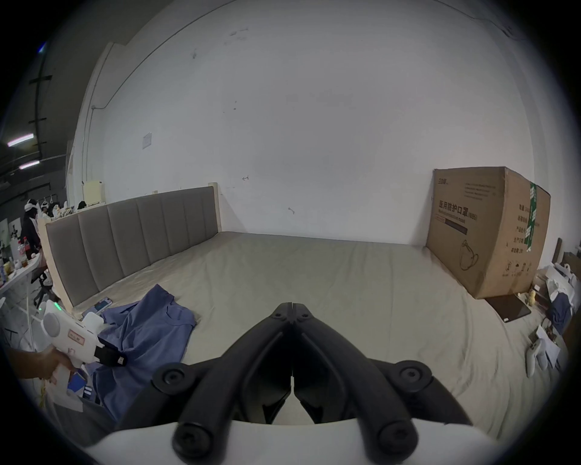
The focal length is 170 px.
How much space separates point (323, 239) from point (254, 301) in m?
0.675

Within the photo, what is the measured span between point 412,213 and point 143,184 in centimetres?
264.4

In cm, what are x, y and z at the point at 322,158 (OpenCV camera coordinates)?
(19.6, -45.5, 97.6)

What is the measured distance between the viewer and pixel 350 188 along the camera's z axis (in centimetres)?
98.3

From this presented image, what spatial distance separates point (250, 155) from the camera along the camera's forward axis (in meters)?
1.097

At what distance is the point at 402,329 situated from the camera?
0.346 meters

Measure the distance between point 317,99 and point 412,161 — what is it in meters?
0.701

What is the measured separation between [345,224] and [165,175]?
1.719 metres

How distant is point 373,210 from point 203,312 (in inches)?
39.92

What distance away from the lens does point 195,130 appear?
1154 mm

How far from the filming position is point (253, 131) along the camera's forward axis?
1038 mm

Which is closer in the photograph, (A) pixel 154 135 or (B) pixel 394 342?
(B) pixel 394 342

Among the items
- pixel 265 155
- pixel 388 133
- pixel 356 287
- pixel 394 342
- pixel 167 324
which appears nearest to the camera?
pixel 394 342

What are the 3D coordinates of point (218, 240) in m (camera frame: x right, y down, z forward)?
(-0.475, 0.048, 1.084)

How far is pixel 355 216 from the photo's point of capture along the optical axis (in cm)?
102.1

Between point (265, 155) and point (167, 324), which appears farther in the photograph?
point (265, 155)

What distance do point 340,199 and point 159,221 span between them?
1.056 m

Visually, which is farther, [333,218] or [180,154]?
[180,154]

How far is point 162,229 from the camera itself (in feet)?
2.536

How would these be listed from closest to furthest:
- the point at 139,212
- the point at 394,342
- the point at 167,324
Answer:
1. the point at 394,342
2. the point at 167,324
3. the point at 139,212

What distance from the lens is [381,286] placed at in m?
0.547

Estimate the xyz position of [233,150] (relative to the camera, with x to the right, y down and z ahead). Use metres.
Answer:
(-0.412, -0.599, 1.117)

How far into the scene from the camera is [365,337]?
0.347 m
